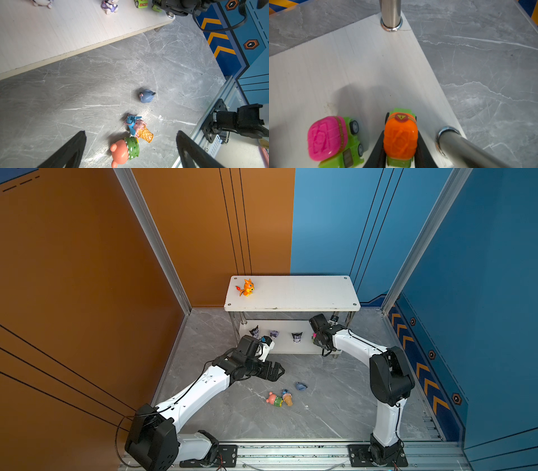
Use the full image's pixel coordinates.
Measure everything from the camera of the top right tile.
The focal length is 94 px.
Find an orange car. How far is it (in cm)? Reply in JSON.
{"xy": [400, 145], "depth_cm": 6.6}
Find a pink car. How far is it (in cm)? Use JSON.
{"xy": [327, 138], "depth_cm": 7.3}
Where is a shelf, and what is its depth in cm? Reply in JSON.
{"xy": [356, 65], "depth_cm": 11.9}
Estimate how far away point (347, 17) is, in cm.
20.7
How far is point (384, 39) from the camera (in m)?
0.126
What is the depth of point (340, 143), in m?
0.076
